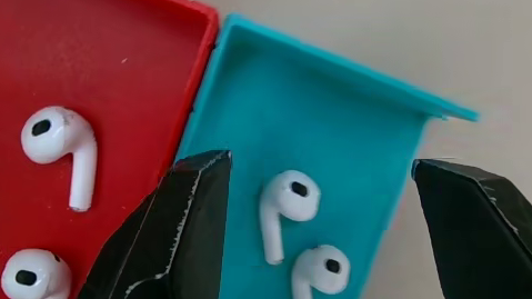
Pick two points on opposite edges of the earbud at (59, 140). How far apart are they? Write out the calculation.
Actual size ≈ 2.5 cm
Opposite edges: (35, 112), (94, 182)
Apparent size = √((94 - 35)² + (182 - 112)²) = 92 px
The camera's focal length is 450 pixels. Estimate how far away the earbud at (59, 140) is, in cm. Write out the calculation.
Distance from the camera = focal length × actual size / apparent size = 450 × 2.5 / 92 = 12.2 cm
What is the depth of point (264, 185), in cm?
14.0
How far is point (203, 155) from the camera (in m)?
0.108
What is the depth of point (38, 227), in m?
0.133
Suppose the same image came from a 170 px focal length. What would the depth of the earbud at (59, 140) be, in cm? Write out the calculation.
Distance from the camera = focal length × actual size / apparent size = 170 × 2.5 / 92 = 4.6 cm
